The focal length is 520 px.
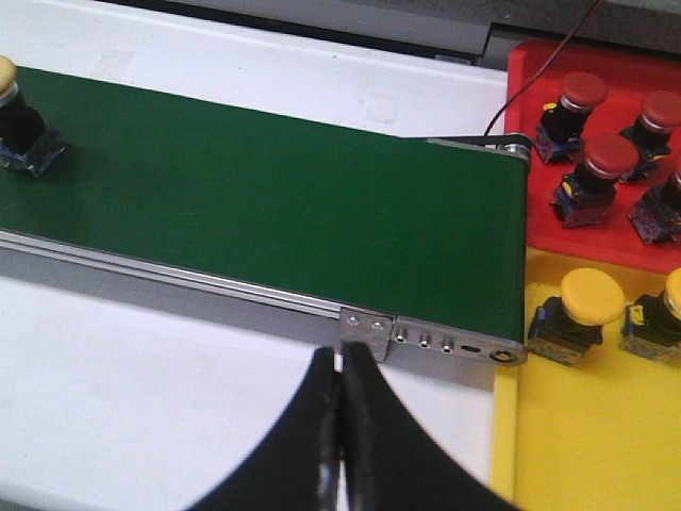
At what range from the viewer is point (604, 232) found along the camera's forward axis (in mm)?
435

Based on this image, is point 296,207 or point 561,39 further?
point 561,39

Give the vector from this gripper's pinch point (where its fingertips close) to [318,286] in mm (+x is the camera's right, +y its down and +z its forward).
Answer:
(-14, -5, 208)

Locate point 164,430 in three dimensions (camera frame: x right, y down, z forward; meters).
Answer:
(-0.112, 0.121, 0.342)

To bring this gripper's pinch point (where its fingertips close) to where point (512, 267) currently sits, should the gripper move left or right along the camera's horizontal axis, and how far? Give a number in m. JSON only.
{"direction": "right", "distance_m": 0.109}

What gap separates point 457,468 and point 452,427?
0.300 m

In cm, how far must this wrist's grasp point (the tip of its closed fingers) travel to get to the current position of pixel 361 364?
1.8

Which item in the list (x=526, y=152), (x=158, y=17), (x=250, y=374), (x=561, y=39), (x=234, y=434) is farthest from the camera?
(x=158, y=17)

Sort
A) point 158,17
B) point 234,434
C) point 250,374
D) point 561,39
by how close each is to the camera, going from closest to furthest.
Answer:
point 234,434 < point 250,374 < point 561,39 < point 158,17

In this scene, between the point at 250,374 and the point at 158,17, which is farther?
the point at 158,17

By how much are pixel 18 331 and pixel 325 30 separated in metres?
0.413

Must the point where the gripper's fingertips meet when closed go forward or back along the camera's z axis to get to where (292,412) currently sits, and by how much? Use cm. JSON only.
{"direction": "back", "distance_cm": 3.2}

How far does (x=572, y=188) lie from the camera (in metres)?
0.412

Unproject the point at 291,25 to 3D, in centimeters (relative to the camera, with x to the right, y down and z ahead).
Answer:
(-5.0, -23.9, 57.8)

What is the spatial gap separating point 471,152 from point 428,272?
0.111 m

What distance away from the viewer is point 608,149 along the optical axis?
1.261 feet

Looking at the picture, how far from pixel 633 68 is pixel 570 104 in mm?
145

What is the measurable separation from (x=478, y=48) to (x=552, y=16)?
0.271ft

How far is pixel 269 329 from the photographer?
0.383 meters

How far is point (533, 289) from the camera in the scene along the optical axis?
1.329 ft

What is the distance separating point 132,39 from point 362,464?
59.4cm

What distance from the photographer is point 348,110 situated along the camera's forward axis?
20.23 inches

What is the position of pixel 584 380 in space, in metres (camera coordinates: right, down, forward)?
(0.171, 0.095, 0.366)

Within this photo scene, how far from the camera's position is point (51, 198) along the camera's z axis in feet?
1.163

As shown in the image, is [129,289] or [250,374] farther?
[129,289]

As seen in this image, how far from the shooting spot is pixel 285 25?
579 mm

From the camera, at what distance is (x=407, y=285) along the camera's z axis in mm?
327
